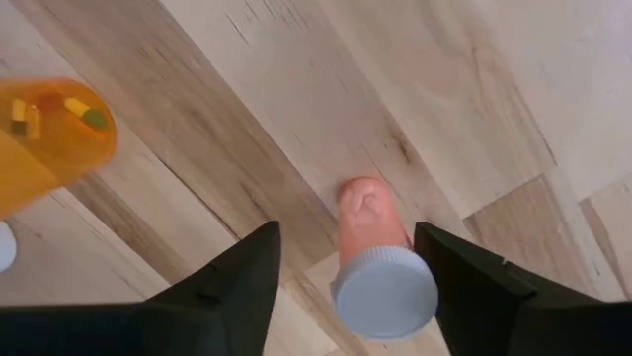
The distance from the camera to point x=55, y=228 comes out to 147 mm.
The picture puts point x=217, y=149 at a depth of 132 mm.
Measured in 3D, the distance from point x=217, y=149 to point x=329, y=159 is 46 mm.
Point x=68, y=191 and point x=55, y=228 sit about 22 mm from each other.
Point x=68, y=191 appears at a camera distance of 140 mm.
